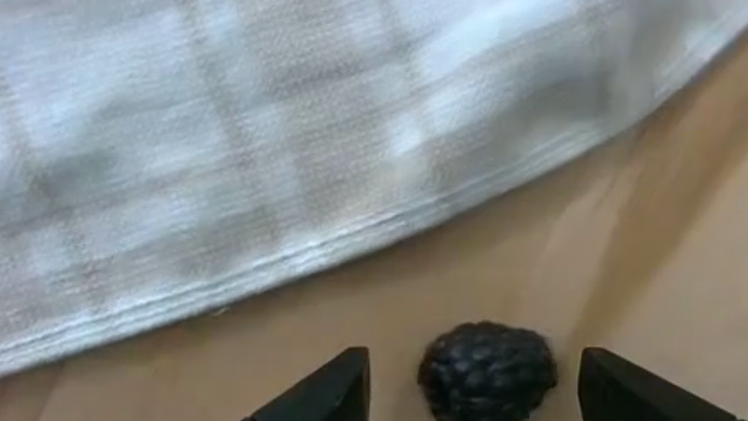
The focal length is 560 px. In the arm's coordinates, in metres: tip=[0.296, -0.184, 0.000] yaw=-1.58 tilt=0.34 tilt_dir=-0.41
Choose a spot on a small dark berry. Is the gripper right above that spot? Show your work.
Small dark berry: pixel (487, 378)
Going straight down, the gripper lands at: (485, 376)
Gap right in the image ~ 0.000 m
Gap up in the image ~ -0.001 m
Image right, in the arm's axes = (cos(yaw), sin(yaw)) = (cos(-1.58), sin(-1.58)) = (-0.009, -1.000)
Image up, in the arm's axes = (-sin(yaw), cos(yaw)) = (1.000, -0.009)
Move = gap right * image right + gap up * image up = 0.000 * (-0.009, -1.000) + (-0.001) * (1.000, -0.009) = (-0.001, 0.000) m
Goal = tip + move = (0.296, -0.184) + (-0.001, 0.000) = (0.295, -0.184) m
Distance to move = sqrt((-0.001)**2 + 0.000**2) = 0.001 m
Lined up (within 0.02 m)? 0.001 < 0.02, so yes
